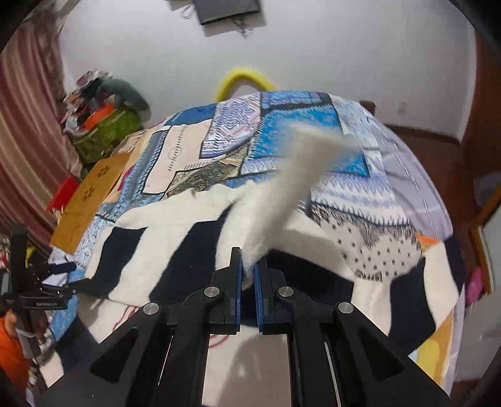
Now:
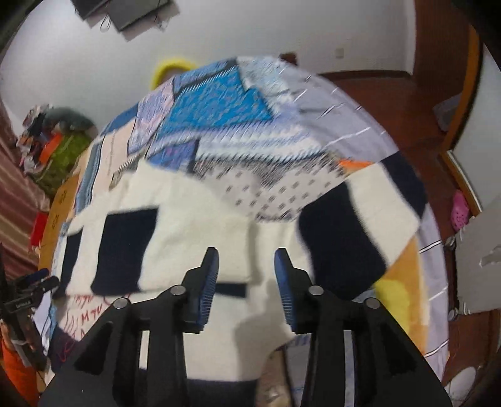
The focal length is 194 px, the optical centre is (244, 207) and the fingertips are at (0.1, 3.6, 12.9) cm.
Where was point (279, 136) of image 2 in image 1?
[374, 196]
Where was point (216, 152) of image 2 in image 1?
[327, 199]
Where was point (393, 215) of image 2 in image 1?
[445, 290]
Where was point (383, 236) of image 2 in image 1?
[436, 305]
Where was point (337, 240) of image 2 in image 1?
[410, 305]
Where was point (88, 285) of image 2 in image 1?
[146, 295]
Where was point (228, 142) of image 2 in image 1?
[334, 190]
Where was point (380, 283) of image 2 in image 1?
[426, 342]
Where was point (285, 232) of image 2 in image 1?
[374, 290]
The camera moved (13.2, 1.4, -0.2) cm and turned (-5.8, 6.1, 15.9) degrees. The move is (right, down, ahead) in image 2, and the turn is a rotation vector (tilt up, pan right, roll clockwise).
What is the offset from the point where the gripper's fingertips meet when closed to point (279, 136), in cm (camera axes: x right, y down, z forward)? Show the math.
In image 1: (374, 196)
Lens distortion: too large to triangulate
Depth ~ 32.7 cm
Right of the camera ~ 6.2 cm
Down from the camera ~ -12.9 cm
Offset = (right, down, depth) - fingertips = (6.2, -12.9, 32.7) - (0.1, 3.6, 12.9) = (6.1, -16.5, 19.8) cm
Would the fingertips close on that exact spot? no
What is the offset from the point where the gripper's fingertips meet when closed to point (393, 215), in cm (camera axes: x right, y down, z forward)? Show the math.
In image 1: (445, 290)
Lens distortion: too large to triangulate
Depth ~ 21.3 cm
Right of the camera ~ 20.9 cm
Down from the camera ~ 1.1 cm
Offset = (right, down, depth) - fingertips = (20.9, 1.1, 21.3) - (0.1, 3.6, 12.9) = (20.8, -2.5, 8.4) cm
Would the fingertips close on that exact spot? no
